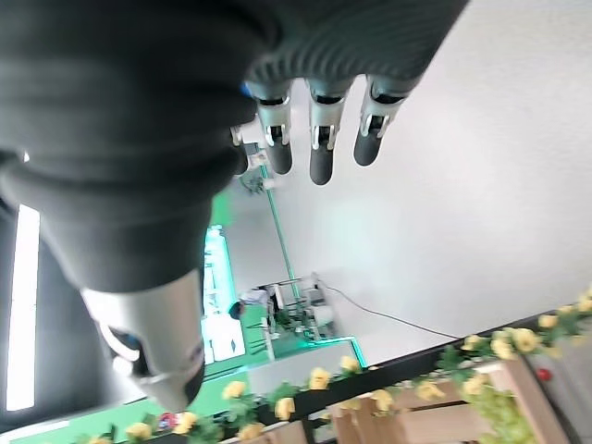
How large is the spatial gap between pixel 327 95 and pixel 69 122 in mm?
105

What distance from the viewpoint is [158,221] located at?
0.062 metres

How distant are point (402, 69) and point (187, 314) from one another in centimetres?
9.2

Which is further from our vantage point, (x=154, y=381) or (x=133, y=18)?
(x=154, y=381)

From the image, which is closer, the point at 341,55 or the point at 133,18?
the point at 133,18

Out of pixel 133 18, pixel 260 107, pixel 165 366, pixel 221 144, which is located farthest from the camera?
pixel 260 107

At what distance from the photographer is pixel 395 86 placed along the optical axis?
103 mm

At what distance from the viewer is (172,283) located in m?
0.073

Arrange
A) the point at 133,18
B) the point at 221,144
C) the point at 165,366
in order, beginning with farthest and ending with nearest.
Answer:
the point at 165,366 > the point at 221,144 > the point at 133,18

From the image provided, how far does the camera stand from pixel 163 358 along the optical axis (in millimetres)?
84

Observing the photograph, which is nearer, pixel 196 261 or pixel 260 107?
pixel 196 261

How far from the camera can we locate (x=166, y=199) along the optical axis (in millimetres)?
60

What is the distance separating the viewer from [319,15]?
0.206ft

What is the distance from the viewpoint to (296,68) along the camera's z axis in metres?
0.078

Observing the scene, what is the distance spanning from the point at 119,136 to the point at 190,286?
0.041 metres

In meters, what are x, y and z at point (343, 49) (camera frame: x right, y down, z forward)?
(0.015, -0.046, 0.073)

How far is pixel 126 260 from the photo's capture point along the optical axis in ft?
0.214

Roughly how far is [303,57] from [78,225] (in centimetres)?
6.5

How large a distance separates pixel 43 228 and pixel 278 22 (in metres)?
0.066

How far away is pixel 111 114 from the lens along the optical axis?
0.048 meters

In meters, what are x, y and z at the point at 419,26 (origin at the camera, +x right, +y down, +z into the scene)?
(0.033, -0.050, 0.070)

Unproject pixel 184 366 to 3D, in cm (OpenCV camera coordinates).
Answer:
(-3.0, 4.0, 9.0)

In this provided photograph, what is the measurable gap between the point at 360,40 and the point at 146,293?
0.080m
